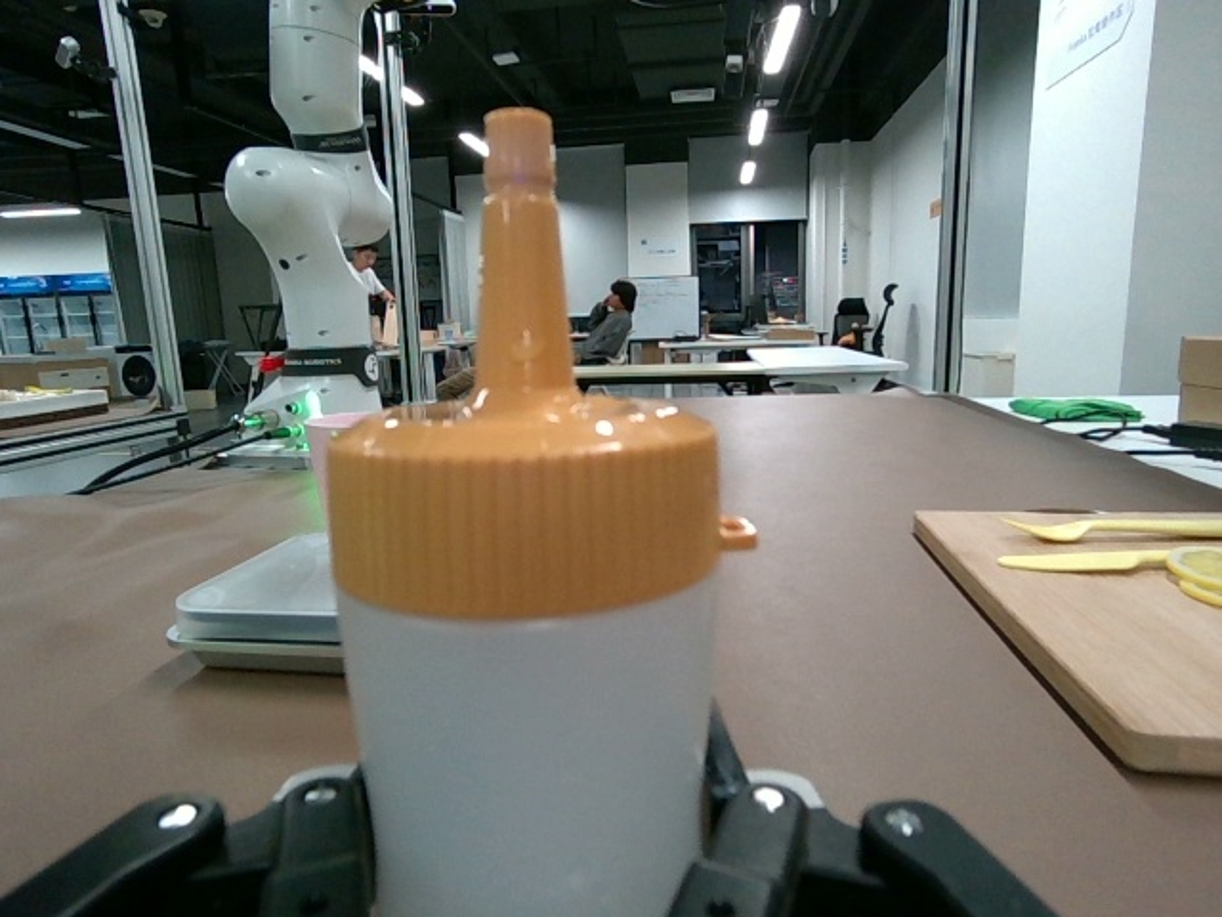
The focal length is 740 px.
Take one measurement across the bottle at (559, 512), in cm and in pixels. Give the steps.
Physical span: about 5.2 cm
Edge pixels: (327, 512), (718, 512)
Apparent span = 718 - 327 = 391 px
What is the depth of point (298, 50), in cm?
86.1
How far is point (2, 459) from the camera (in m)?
1.387
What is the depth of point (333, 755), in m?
0.301
